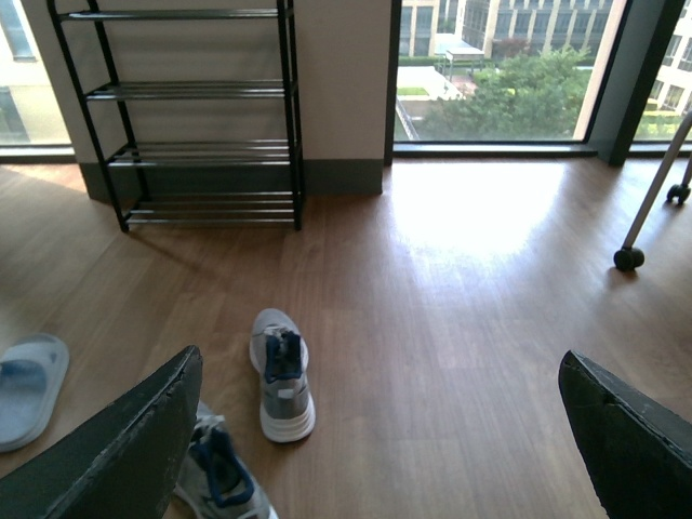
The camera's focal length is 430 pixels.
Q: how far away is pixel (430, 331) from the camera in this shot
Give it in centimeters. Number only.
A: 85.7
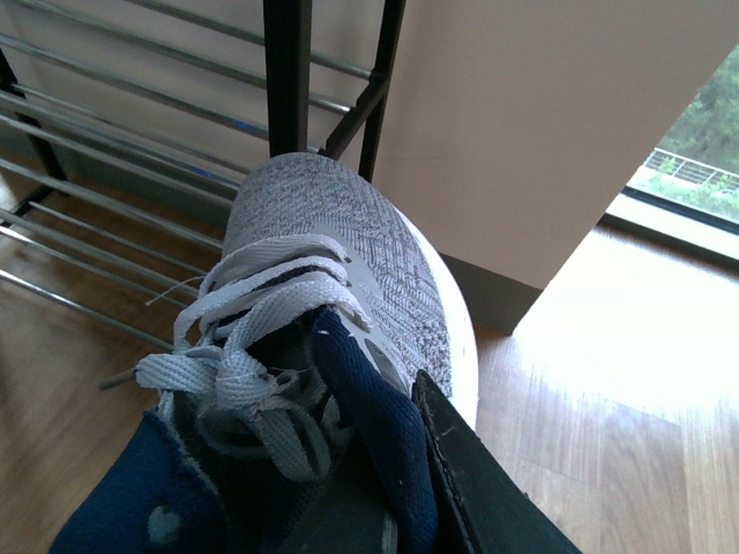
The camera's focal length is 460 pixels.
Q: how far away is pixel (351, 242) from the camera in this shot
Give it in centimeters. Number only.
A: 15.3
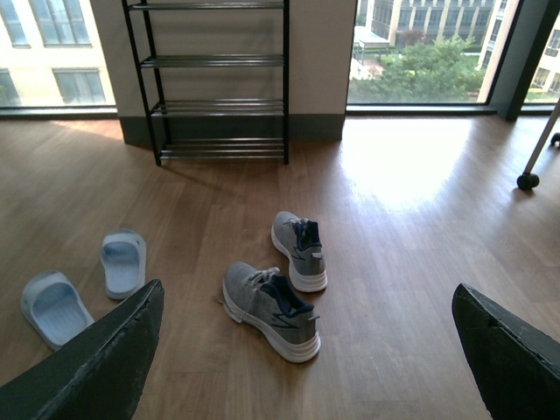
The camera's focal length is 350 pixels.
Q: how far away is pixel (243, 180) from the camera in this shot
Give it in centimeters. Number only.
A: 124.7
